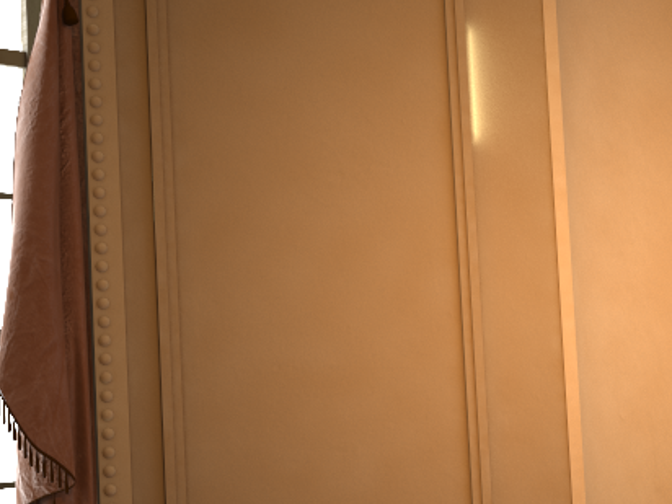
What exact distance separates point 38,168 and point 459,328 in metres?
0.94

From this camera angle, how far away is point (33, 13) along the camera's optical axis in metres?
3.43

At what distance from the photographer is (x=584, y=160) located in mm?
3517

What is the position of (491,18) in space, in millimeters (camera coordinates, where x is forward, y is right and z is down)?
(3344, 358, -538)

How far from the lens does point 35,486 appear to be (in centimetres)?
303

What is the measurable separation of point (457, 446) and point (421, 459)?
0.08 m

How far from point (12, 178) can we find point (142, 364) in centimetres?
54

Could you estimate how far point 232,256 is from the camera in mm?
3225

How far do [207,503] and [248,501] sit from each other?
0.09 m

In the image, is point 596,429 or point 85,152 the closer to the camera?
point 85,152

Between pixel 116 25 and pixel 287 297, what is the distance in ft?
2.24

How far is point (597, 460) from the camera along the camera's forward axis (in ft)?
11.2

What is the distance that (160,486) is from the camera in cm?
313

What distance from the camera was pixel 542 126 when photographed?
10.9 ft

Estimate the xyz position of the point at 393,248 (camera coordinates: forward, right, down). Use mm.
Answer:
(3270, 130, -7)

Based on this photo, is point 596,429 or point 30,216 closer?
point 30,216

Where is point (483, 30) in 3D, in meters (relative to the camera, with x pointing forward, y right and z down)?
(3.34, 0.34, -0.51)

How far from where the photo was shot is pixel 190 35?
327 cm

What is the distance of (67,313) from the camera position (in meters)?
3.09

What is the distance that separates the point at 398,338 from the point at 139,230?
1.97 ft
